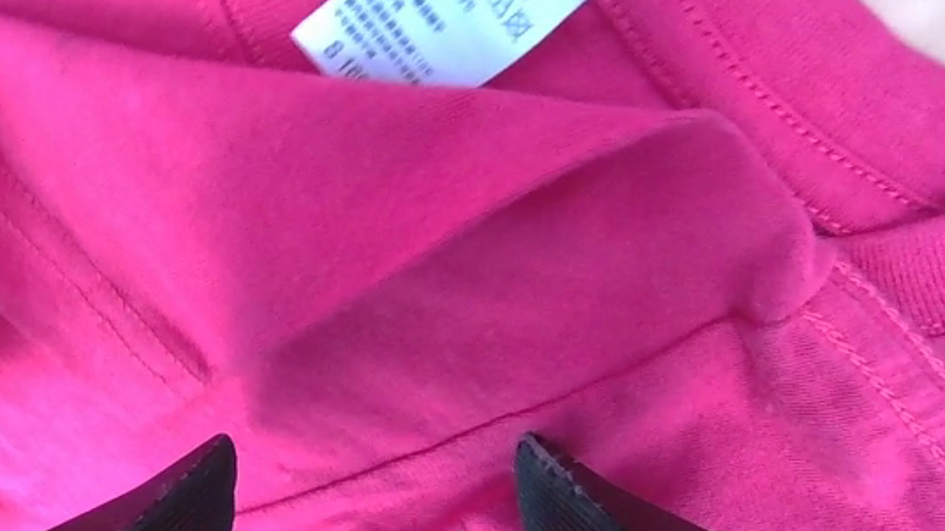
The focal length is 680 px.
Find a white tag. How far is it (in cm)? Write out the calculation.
Pixel: (442, 9)
Endpoints: (307, 18), (565, 18)
Apparent span = 565 - 307 = 258 px
Actual span ≈ 4.3 cm
Distance = focal length * actual span / apparent span = 680 * 4.3 / 258 = 11.3 cm
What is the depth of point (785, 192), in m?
0.11
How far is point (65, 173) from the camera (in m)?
0.14
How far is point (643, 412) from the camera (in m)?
0.13
